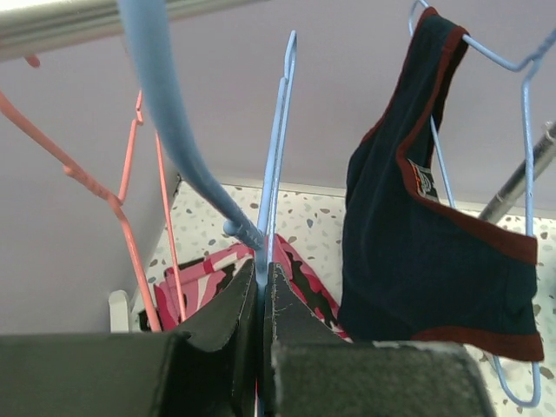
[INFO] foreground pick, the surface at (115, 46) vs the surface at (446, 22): The surface at (446, 22)
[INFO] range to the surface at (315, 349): 3.3 cm
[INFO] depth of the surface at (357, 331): 48.1 cm
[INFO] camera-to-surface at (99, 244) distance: 55.5 cm
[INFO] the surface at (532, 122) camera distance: 54.3 cm
